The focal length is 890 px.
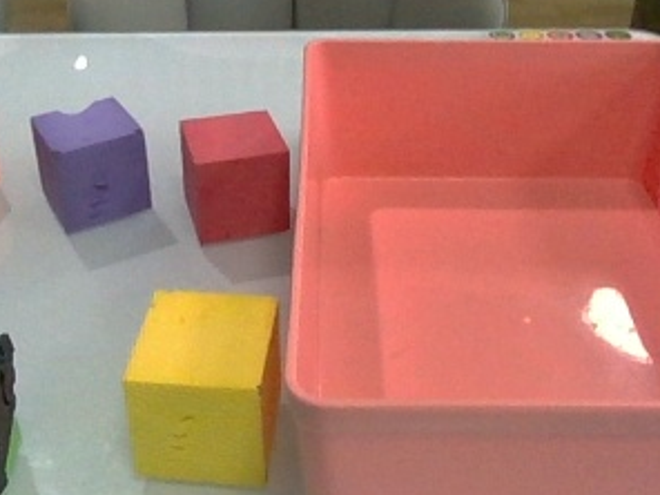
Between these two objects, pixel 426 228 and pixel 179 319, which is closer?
pixel 179 319

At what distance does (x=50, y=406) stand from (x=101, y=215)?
0.533 ft

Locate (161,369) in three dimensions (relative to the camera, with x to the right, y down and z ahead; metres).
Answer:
(-0.073, 0.052, 0.386)

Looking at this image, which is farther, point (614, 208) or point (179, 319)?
point (614, 208)

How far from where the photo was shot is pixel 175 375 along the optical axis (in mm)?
384

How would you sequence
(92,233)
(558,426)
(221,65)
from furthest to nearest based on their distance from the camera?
(221,65)
(92,233)
(558,426)

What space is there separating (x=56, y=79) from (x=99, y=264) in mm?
280

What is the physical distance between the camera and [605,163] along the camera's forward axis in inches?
24.66

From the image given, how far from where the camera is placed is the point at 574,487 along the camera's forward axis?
34.9 centimetres

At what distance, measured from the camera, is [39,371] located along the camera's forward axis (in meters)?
0.476

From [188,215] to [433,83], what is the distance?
0.187m

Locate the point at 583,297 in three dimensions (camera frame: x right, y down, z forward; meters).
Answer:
(0.147, 0.028, 0.533)

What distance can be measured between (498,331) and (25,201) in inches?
12.96

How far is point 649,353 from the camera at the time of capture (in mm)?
497

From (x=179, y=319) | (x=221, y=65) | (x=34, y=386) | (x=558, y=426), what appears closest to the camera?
(x=558, y=426)

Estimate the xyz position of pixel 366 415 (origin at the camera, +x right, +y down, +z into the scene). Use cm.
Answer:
(1.3, 5.9, 32.6)

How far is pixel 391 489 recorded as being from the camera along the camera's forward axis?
35.3 centimetres

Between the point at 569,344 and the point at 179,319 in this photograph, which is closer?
the point at 179,319

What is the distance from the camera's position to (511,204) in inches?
24.03

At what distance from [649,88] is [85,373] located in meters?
0.401

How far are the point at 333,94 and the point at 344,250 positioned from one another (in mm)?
111

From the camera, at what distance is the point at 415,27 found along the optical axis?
1.008 metres

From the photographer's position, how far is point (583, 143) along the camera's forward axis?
0.618m
